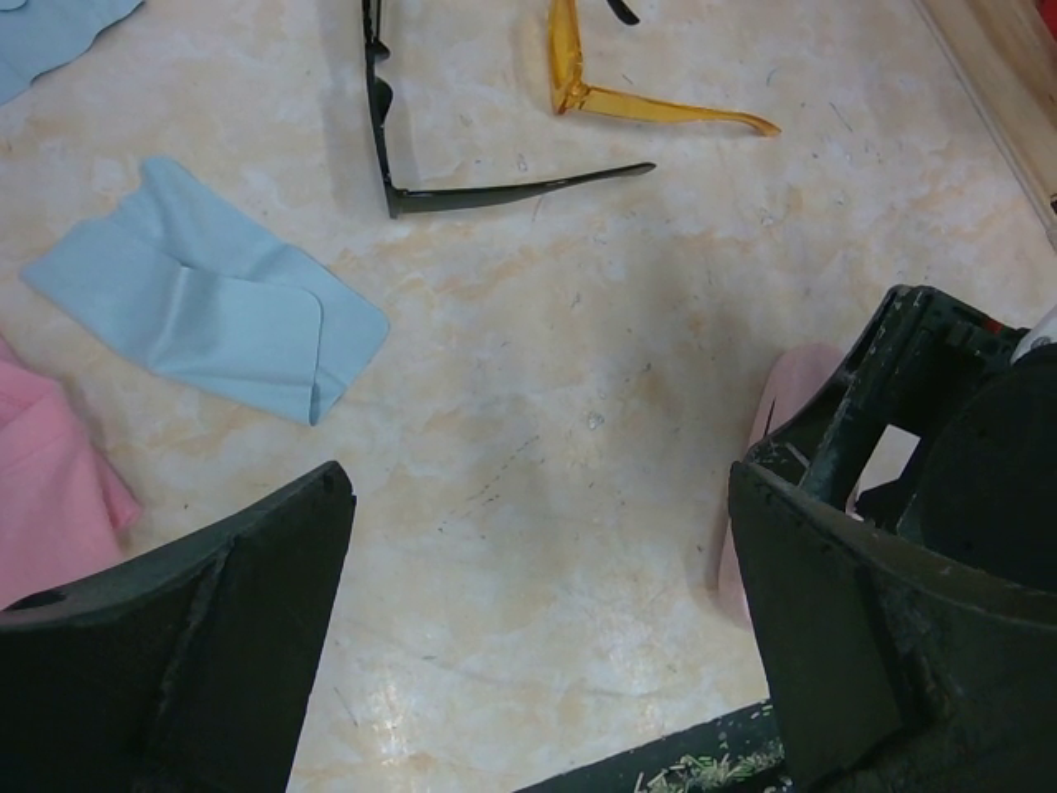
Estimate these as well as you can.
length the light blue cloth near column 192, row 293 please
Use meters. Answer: around 0.134 m
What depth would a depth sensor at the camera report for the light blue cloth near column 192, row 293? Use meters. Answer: Close to 0.283 m.
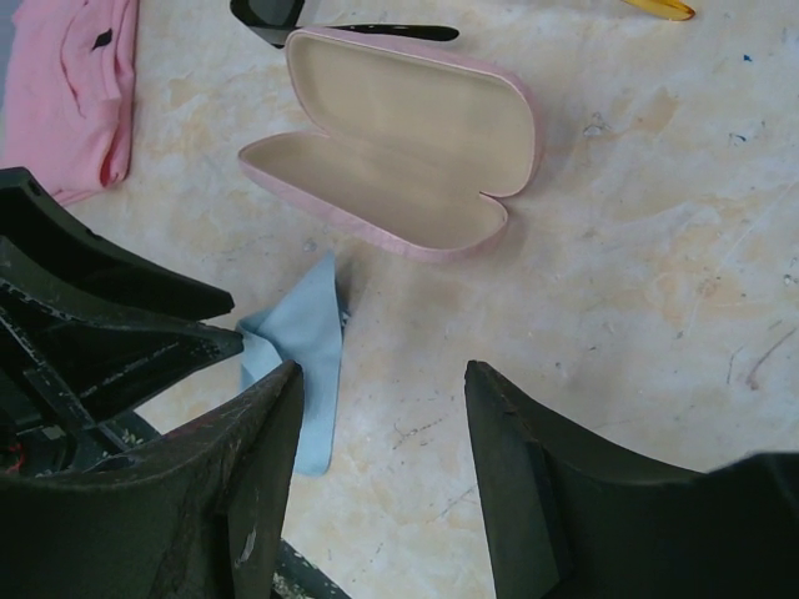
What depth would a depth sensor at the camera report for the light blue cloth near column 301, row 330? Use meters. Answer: Close to 0.294 m.
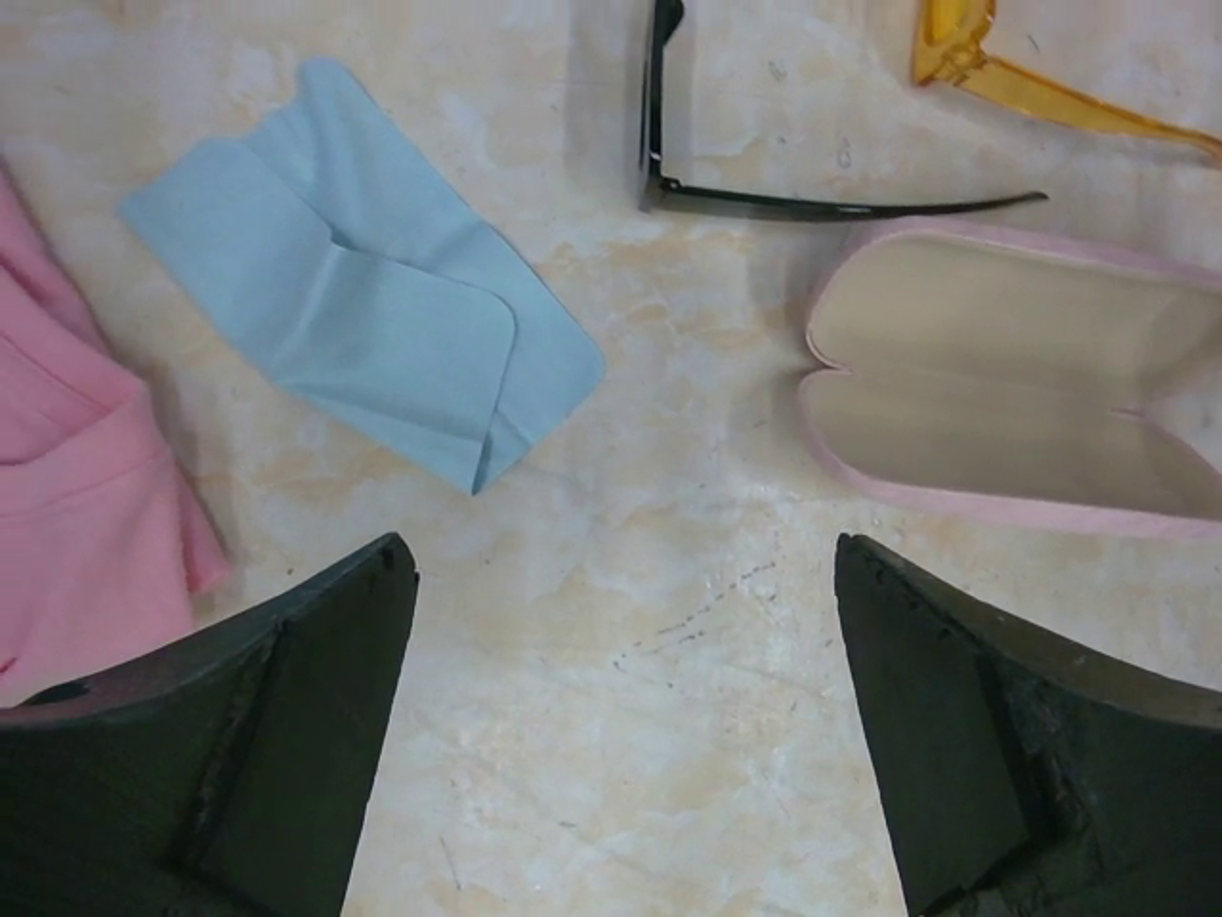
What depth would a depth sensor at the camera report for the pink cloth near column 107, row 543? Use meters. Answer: Close to 0.204 m.
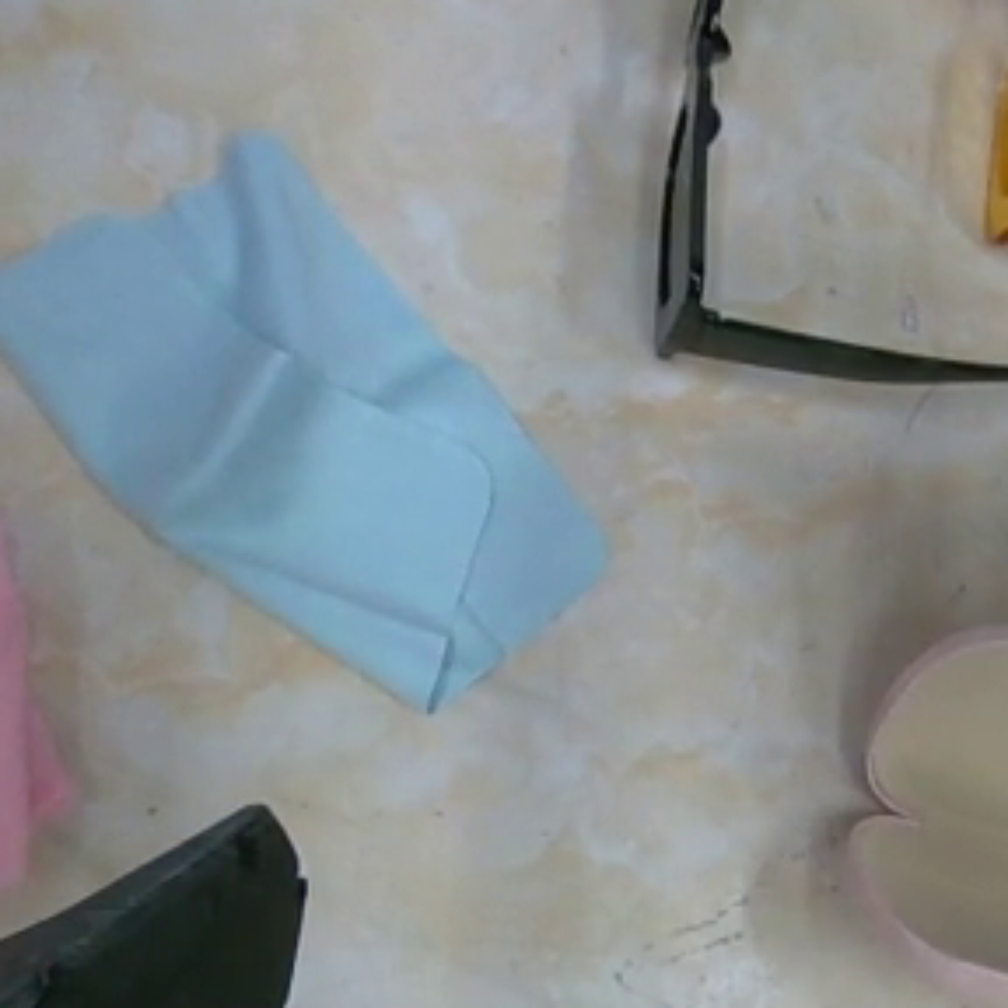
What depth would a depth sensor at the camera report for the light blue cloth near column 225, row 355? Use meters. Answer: Close to 0.313 m.
